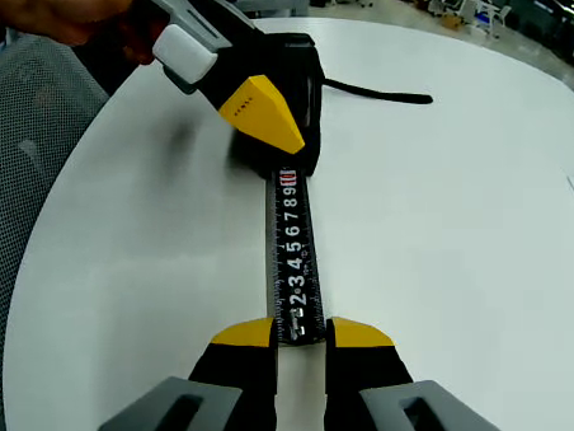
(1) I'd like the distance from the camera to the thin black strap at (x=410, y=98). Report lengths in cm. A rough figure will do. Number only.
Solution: 27
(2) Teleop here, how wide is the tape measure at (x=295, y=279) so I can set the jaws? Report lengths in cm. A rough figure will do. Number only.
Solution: 2
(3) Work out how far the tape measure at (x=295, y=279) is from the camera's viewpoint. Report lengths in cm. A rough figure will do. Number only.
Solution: 13
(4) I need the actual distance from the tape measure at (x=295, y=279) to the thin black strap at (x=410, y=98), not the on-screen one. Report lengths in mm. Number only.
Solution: 237
